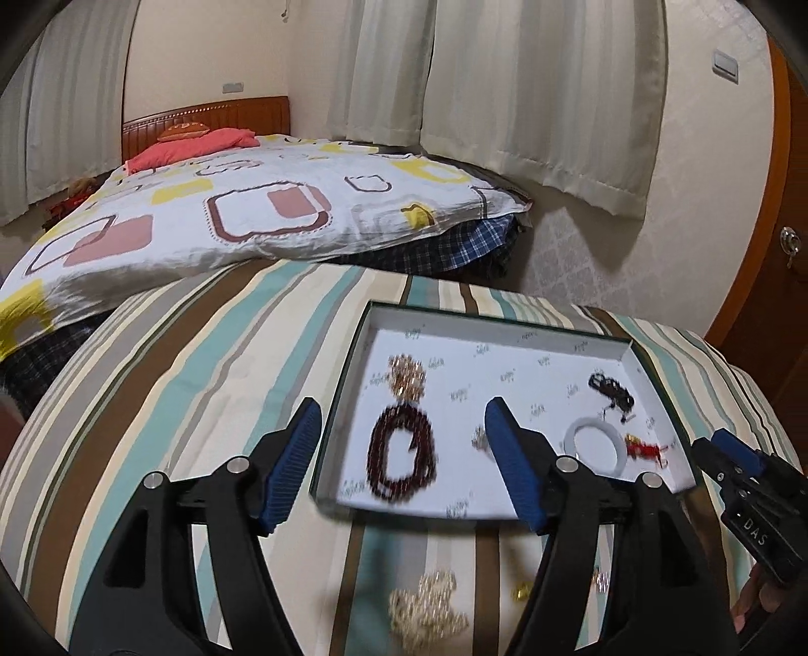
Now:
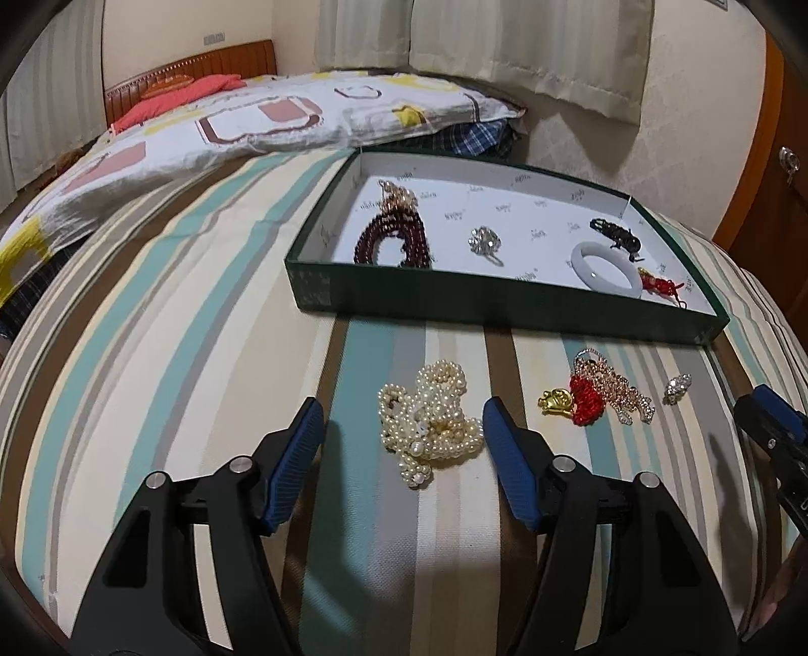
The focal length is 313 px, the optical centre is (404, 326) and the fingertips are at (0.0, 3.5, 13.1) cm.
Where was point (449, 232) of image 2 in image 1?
[454, 421]
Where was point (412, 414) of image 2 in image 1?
[415, 619]
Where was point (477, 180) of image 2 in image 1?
[484, 337]
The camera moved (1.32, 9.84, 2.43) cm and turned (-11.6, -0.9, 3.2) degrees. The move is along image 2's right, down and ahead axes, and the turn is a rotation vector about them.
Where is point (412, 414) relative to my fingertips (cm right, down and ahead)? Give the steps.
Same point in image 1: (415, 619)
Lens distortion: too large to triangulate
Depth ≈ 12.0 cm
Right of the camera = (x - centre x) · depth / focal length = (412 - 404) · 12.0 / 313 = 0.3 cm
Down from the camera = (y - centre y) · depth / focal length = (414 - 326) · 12.0 / 313 = 3.4 cm
From the fingertips = (right, down, depth) - fingertips = (0.3, 3.4, 12.0) - (0.0, 3.5, 13.1) = (0.3, -0.1, -1.1) cm
Between the fingers? yes
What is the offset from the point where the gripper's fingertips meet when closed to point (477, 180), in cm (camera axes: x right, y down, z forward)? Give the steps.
Same point in image 1: (484, 337)
Lens distortion: too large to triangulate
Depth ≈ 30.4 cm
Right of the camera ≈ 7.8 cm
Down from the camera ≈ -15.7 cm
From the fingertips = (right, down, depth) - fingertips = (7.8, -15.7, 30.4) - (0.0, 3.5, 13.1) = (7.8, -19.2, 17.3) cm
Between the fingers? no
